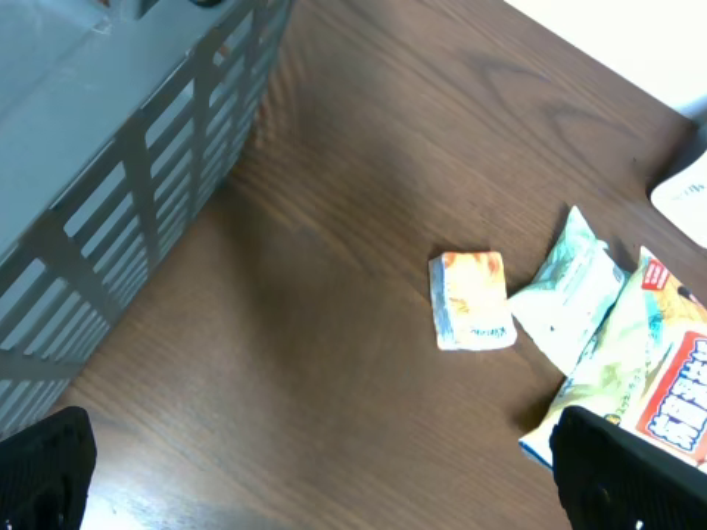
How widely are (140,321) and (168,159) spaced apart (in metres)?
0.19

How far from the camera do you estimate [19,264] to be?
0.10 metres

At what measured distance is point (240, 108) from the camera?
0.24 meters

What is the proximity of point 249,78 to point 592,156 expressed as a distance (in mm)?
389

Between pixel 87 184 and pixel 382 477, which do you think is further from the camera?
pixel 382 477

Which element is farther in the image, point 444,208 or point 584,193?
point 584,193

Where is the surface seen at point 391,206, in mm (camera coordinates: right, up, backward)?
(30, 49, -405)

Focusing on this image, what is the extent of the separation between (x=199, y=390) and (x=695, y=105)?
570 millimetres

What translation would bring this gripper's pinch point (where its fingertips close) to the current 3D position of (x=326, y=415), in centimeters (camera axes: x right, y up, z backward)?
(-1.2, -7.4, -24.7)

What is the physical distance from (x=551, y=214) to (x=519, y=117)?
0.10m

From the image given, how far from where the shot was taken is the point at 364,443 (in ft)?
1.13

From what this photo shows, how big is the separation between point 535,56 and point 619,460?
1.680 feet

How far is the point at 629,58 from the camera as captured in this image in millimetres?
515

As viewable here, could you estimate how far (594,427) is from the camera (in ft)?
0.28

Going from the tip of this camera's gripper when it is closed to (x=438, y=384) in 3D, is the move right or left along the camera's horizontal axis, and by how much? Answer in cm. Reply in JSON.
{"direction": "right", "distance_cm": 7.2}

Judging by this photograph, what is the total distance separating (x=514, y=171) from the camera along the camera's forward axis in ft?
1.49

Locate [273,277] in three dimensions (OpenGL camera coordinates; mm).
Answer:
(-61, -10, -359)

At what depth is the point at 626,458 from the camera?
74 millimetres

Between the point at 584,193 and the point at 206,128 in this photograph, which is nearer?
the point at 206,128

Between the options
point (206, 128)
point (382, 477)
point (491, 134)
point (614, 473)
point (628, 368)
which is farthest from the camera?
point (491, 134)

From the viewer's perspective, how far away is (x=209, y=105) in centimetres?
18.0

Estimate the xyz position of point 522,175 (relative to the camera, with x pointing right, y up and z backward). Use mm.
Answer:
(155, 82, -454)

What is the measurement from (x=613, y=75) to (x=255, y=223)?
0.42 m

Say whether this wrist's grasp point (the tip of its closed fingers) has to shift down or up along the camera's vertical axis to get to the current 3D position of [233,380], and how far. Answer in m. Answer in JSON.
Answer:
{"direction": "down", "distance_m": 0.047}

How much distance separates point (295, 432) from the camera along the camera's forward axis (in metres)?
0.33

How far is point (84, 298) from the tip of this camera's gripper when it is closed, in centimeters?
13.1

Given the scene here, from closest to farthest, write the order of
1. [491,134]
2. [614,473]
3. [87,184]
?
[614,473] < [87,184] < [491,134]
